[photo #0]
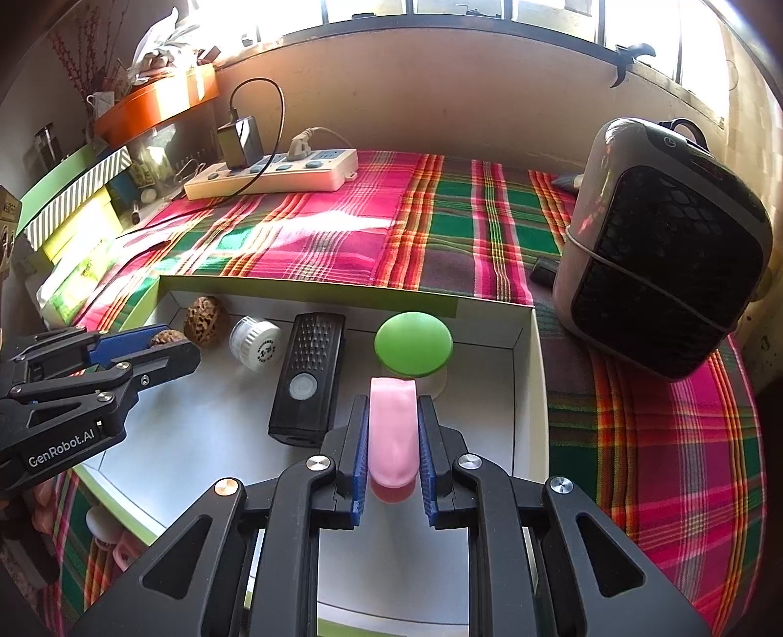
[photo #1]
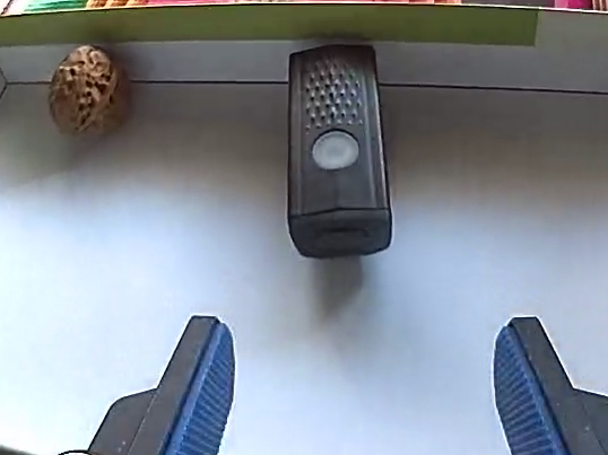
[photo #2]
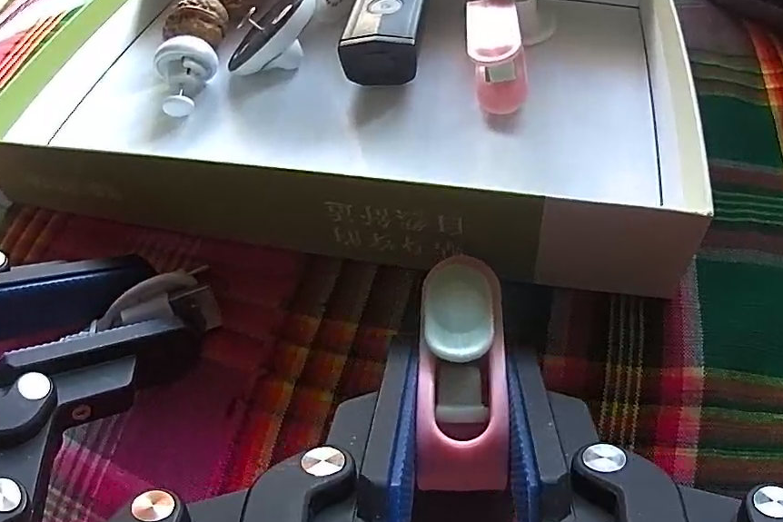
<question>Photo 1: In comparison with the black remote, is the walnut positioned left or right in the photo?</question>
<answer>left</answer>
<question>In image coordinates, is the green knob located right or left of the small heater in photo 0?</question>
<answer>left</answer>
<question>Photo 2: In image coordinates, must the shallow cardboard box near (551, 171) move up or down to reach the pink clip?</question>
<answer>down</answer>
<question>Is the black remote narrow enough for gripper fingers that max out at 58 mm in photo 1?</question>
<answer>Yes</answer>
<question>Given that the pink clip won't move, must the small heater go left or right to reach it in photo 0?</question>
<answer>left</answer>
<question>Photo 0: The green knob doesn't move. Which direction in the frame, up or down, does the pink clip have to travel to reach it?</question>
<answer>up</answer>
